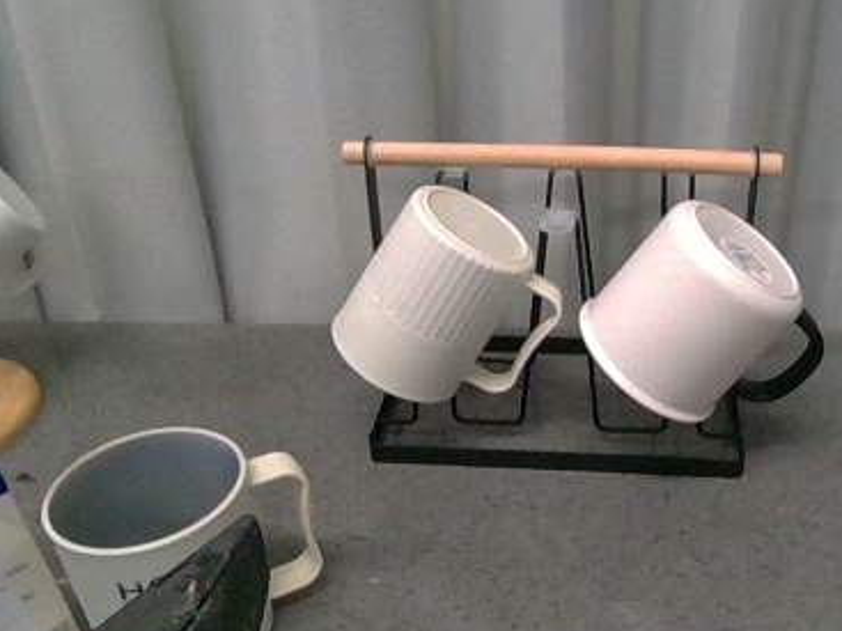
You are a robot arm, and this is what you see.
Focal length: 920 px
1. Gripper needs to go left or right to reach the cup at 443,278?
a: right
b: left
b: left
2. 20 cm forward along the gripper axis — would that still leave it short of the cup at 443,278?
a: No
b: Yes
b: Yes
